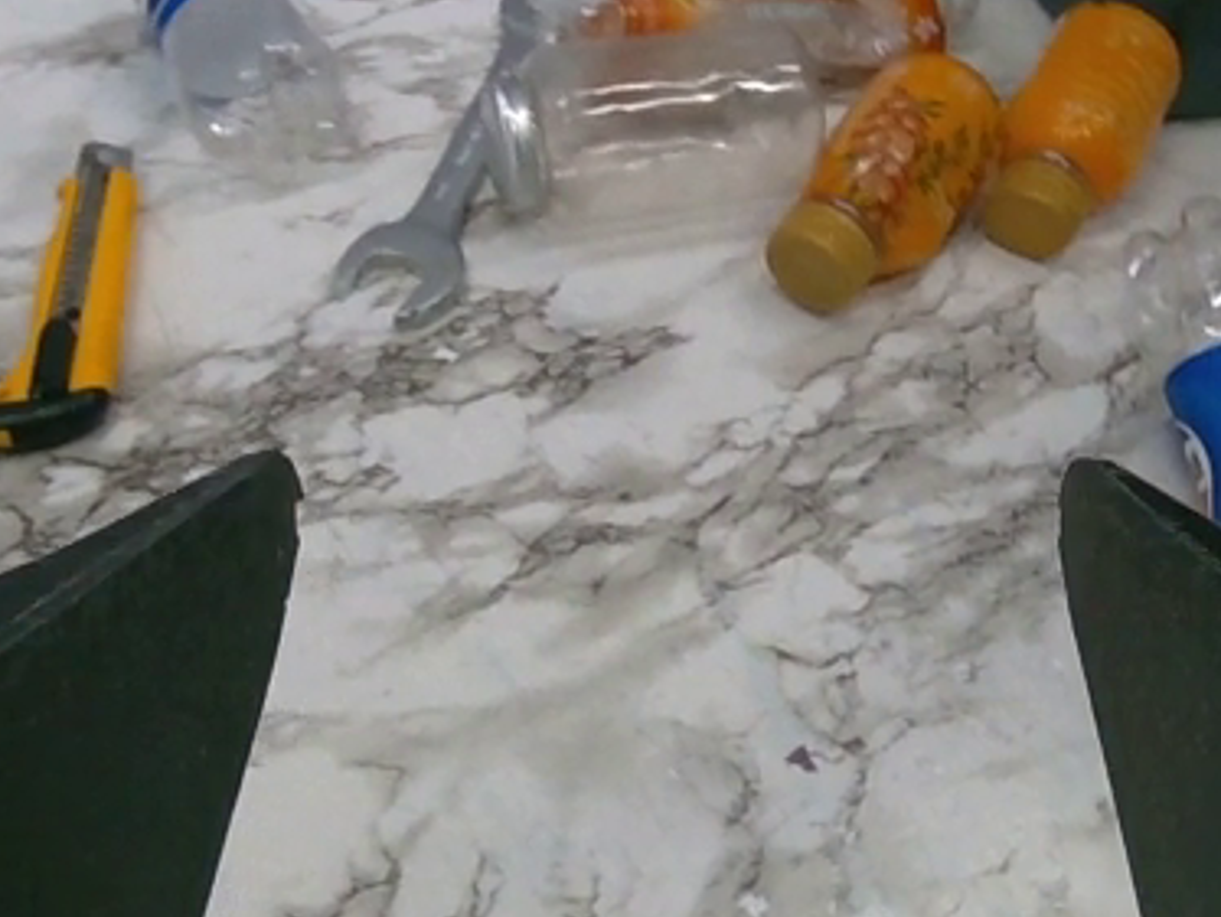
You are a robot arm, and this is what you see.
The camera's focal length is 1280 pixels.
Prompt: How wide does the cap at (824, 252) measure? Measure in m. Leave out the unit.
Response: 0.040

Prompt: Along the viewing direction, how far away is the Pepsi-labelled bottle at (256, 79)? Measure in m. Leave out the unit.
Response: 0.503

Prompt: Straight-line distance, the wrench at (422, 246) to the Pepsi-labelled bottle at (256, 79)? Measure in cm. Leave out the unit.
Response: 9.4

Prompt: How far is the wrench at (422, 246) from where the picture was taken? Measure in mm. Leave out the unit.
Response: 501

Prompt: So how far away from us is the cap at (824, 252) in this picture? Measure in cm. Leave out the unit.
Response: 48.2

